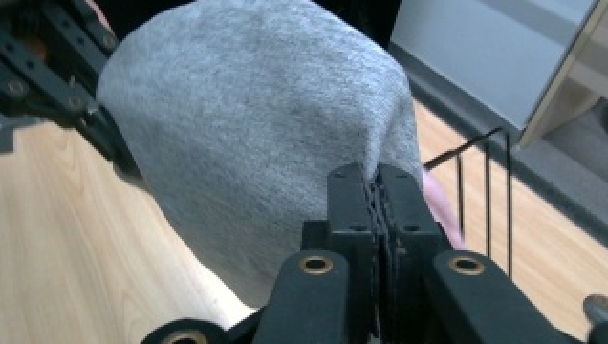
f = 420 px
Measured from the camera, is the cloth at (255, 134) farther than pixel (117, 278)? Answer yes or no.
No.
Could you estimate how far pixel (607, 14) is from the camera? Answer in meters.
Approximately 1.160 m.
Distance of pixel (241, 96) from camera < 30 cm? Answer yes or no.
Yes.
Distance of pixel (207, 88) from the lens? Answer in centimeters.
Approximately 14.9 cm.
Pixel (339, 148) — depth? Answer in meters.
Approximately 0.123 m.
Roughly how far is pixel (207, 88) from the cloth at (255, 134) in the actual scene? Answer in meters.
Approximately 0.027 m.
